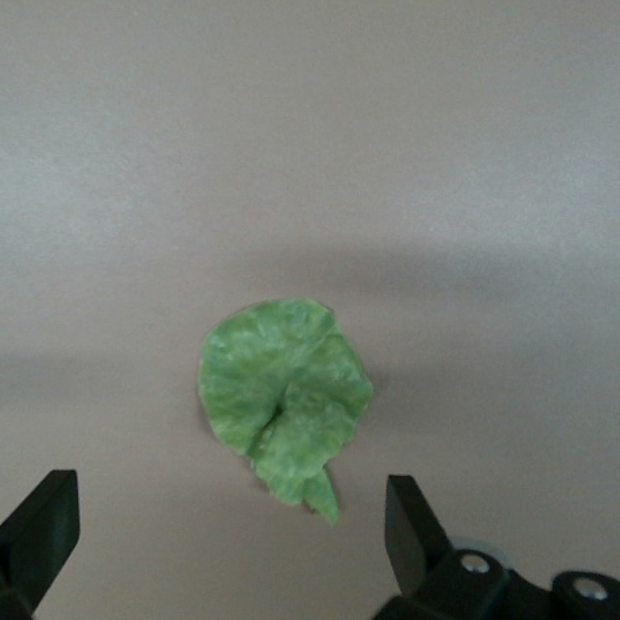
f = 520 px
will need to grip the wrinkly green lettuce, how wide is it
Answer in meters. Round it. 0.11
